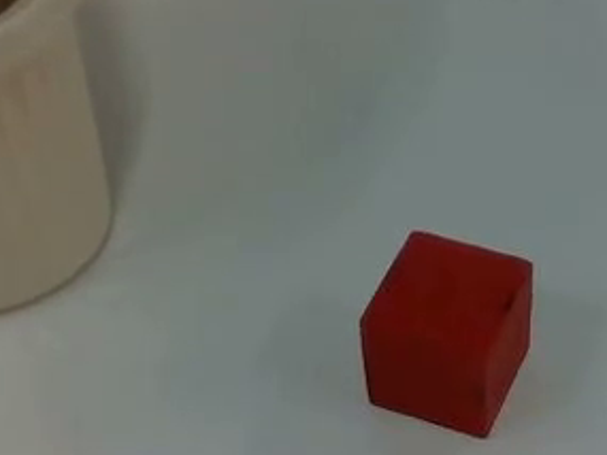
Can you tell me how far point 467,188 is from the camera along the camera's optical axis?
1.874ft

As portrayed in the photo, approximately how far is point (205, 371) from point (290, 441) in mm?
51

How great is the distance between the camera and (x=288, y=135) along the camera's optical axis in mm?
611

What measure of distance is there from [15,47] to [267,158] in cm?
16.3

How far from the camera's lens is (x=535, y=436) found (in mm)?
466

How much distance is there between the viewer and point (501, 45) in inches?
25.36

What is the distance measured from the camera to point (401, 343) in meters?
0.447

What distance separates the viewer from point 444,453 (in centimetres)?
46.5

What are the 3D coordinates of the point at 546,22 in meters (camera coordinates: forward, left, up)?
(0.653, -0.121, 0.102)

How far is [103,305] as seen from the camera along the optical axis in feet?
1.774

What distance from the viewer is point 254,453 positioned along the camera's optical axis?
0.475 metres

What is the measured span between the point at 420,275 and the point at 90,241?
6.39 inches

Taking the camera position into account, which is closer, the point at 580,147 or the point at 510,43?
the point at 580,147

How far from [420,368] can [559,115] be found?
0.196m

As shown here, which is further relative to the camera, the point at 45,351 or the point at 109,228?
the point at 109,228

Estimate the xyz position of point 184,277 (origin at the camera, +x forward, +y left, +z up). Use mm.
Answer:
(549, 50, -21)

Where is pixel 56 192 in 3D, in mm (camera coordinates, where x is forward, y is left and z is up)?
(525, 96, 13)

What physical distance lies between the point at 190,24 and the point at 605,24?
209mm

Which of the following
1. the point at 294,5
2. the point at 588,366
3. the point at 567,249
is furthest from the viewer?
the point at 294,5

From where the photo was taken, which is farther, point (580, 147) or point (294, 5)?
point (294, 5)

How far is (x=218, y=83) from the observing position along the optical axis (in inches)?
25.40

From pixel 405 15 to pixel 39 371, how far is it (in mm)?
272

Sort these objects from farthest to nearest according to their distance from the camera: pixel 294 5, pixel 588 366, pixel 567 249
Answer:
pixel 294 5 > pixel 567 249 > pixel 588 366
